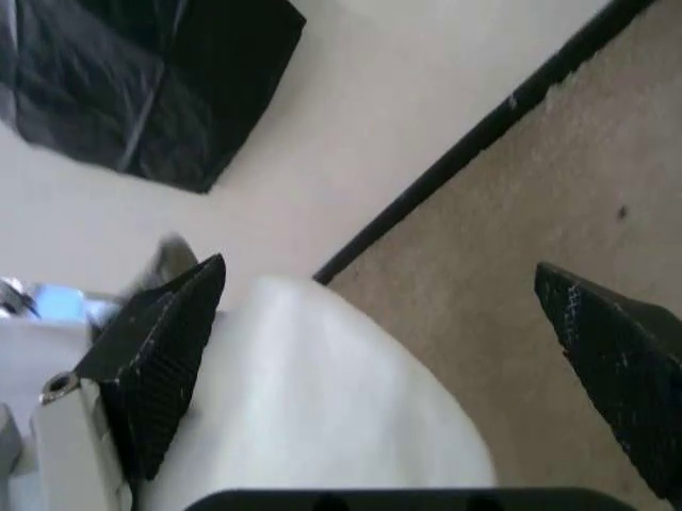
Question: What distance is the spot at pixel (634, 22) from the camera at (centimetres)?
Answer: 48.8

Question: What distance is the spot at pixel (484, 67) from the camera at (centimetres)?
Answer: 51.1

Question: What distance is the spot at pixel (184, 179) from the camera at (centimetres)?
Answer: 53.4

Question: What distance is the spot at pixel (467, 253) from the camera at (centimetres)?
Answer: 64.2

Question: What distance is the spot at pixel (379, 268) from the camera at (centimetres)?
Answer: 80.4

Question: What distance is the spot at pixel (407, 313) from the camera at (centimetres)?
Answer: 72.6

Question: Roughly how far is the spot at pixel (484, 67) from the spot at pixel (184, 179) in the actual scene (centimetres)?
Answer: 46.9

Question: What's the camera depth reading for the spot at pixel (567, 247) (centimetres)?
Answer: 51.8

